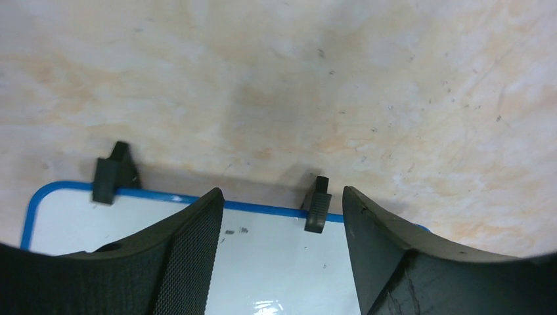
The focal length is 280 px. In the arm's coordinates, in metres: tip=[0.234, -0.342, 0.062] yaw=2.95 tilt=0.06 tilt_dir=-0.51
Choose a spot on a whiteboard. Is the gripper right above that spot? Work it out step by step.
Whiteboard: pixel (283, 270)
Going straight down, the gripper lands at: (287, 127)
Offset right in the image ≈ 0.000 m
Offset up in the image ≈ -0.102 m
Image right, in the arm's axes = (cos(yaw), sin(yaw)) = (cos(2.95), sin(2.95)) = (-0.982, 0.190)
Image up, in the arm's axes = (-sin(yaw), cos(yaw)) = (-0.190, -0.982)
Move = offset right * image right + offset up * image up = 0.000 * (-0.982, 0.190) + (-0.102) * (-0.190, -0.982) = (0.019, 0.100) m
New position = tip + move = (0.234, -0.342) + (0.019, 0.100) = (0.253, -0.242) m
Length of the move = sqrt(0.019^2 + 0.100^2) = 0.102 m
Lined up (within 0.02 m)? 0.102 >= 0.02, so no
